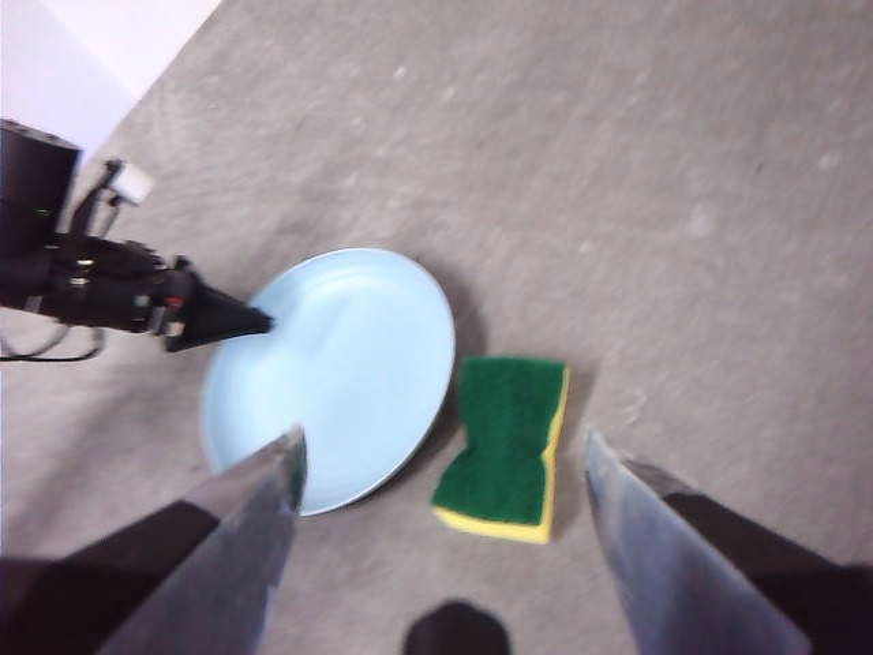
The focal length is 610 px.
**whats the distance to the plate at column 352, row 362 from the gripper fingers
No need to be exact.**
~33 centimeters

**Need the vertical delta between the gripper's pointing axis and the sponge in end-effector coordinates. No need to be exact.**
Down: 14 centimeters

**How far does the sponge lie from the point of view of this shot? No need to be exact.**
~34 centimeters

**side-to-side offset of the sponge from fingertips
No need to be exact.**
Right: 3 centimeters

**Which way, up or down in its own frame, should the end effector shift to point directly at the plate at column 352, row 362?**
Down

